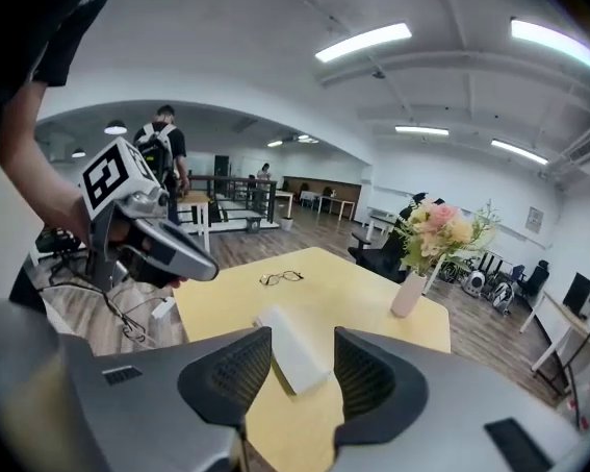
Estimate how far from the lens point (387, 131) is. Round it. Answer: It's 4.12 m away.
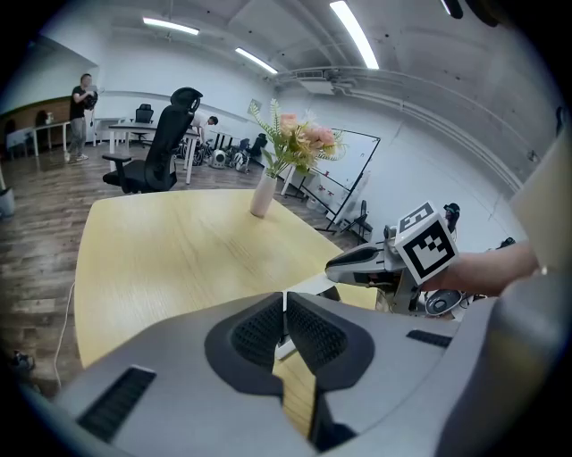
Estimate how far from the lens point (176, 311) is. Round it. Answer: It's 0.14 m away.
